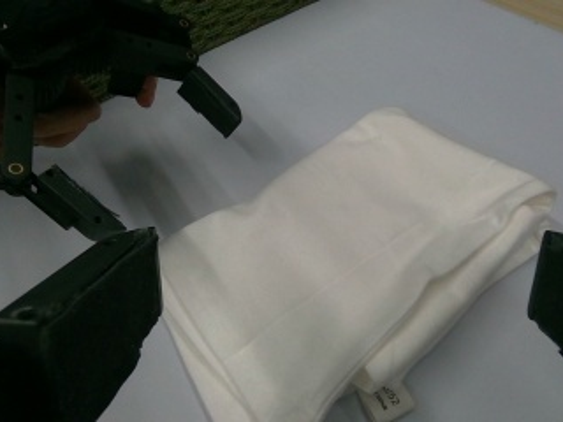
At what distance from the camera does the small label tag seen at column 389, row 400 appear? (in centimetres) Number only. 18
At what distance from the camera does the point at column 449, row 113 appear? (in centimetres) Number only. 29
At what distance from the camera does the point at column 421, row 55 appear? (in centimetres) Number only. 34
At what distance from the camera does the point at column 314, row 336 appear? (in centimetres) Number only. 18
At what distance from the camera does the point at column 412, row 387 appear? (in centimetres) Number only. 19
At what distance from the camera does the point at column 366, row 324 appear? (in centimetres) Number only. 18
